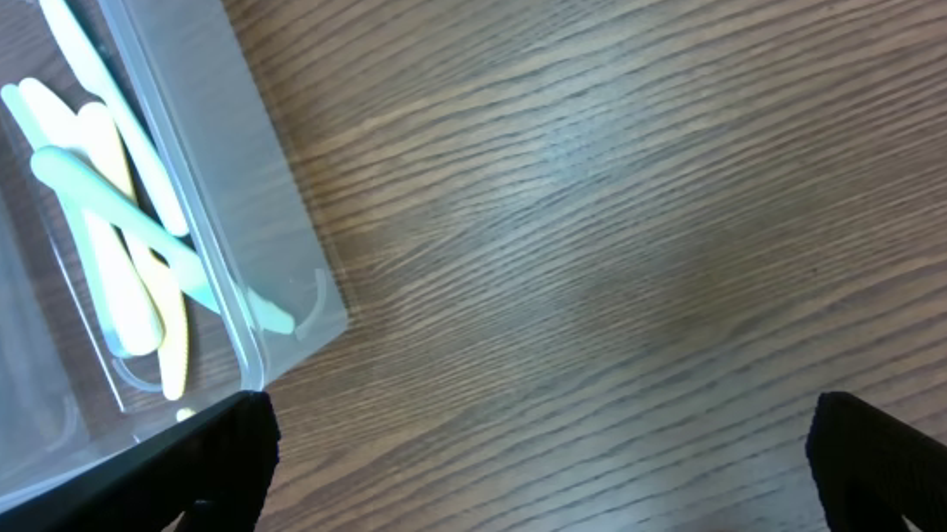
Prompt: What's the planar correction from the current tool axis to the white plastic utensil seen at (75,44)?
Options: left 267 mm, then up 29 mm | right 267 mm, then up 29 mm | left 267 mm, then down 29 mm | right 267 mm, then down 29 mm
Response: left 267 mm, then up 29 mm

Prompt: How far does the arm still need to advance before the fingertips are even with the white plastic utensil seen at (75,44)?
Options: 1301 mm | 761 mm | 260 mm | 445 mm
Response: 260 mm

